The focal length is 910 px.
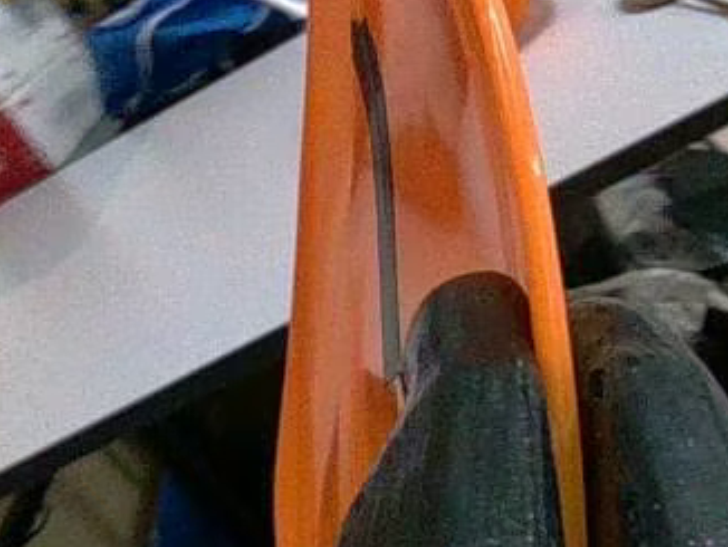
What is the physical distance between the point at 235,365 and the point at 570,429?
0.391 m

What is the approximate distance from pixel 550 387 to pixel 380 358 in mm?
120

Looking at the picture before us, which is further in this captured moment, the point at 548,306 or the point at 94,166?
the point at 94,166

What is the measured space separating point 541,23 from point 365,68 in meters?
0.457

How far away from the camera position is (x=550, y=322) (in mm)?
76

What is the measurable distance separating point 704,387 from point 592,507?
0.014 meters

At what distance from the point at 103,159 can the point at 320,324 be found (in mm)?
840

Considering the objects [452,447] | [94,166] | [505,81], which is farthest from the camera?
[94,166]

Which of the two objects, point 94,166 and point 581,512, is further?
point 94,166

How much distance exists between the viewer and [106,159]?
3.316 ft

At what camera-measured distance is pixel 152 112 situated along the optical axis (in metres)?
1.197

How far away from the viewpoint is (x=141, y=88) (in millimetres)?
1164

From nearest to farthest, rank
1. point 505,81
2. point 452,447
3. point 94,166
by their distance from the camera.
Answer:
point 452,447 → point 505,81 → point 94,166

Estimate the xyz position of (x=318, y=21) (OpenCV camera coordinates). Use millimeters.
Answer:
(-10, -56, 202)

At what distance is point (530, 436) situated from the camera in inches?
2.61

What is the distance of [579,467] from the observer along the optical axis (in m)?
0.070

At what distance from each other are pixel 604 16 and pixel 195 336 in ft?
1.023

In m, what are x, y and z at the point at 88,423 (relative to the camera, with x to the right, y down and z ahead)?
(-0.137, 0.075, 0.474)

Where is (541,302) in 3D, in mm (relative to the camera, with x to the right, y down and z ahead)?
(15, 3, 77)

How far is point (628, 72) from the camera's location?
0.464 m

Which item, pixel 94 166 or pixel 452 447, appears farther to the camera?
pixel 94 166

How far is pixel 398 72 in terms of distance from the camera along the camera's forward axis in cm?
16.2

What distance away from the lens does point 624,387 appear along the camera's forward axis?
70 mm
